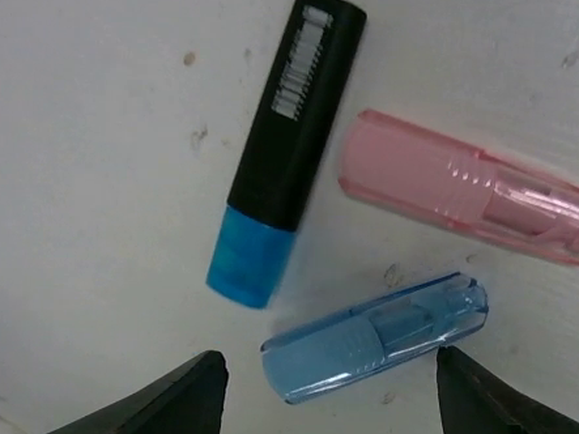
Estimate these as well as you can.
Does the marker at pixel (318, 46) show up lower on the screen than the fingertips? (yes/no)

No

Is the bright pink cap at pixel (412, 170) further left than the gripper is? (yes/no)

No

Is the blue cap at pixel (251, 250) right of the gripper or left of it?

Left

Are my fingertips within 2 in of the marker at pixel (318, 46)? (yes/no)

No

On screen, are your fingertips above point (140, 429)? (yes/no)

Yes

